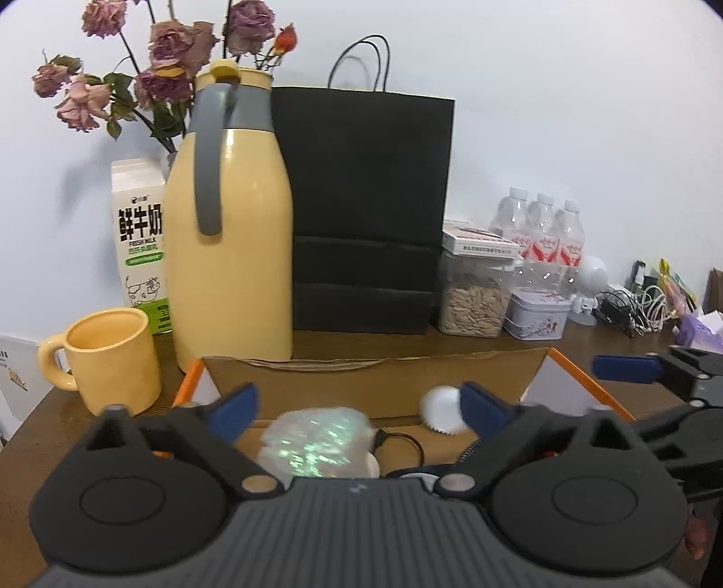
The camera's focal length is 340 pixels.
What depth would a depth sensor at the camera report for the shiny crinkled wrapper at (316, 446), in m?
0.143m
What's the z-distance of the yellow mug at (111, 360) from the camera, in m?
0.229m
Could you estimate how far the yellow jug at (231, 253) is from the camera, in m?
0.280m
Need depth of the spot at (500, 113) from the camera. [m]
0.481m
